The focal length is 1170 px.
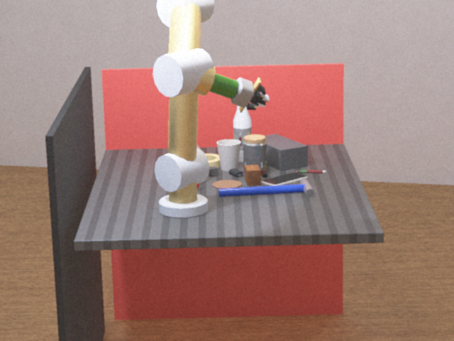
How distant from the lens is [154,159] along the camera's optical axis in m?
3.984

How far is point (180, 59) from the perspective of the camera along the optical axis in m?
2.944

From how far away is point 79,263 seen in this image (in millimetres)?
3586

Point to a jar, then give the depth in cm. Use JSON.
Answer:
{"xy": [255, 152], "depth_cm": 371.9}

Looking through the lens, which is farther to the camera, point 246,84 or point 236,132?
point 236,132

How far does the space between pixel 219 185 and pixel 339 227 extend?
54.2 centimetres

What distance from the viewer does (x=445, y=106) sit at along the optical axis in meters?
5.952

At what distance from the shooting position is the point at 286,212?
133.02 inches

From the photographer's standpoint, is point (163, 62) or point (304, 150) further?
point (304, 150)

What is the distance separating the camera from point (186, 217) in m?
3.344

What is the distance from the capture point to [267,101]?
3.084m

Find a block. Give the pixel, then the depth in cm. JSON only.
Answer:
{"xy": [252, 175], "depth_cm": 363.9}

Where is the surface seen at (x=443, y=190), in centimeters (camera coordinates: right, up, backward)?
(110.7, -10.3, -595.5)

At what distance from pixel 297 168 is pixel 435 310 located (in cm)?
98.5

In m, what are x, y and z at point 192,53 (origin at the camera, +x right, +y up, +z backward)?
(-0.088, 0.299, -2.989)

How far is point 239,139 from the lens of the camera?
12.815ft

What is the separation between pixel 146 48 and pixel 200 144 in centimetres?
211.2

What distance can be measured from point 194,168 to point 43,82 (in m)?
3.272

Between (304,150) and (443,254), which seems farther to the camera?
(443,254)
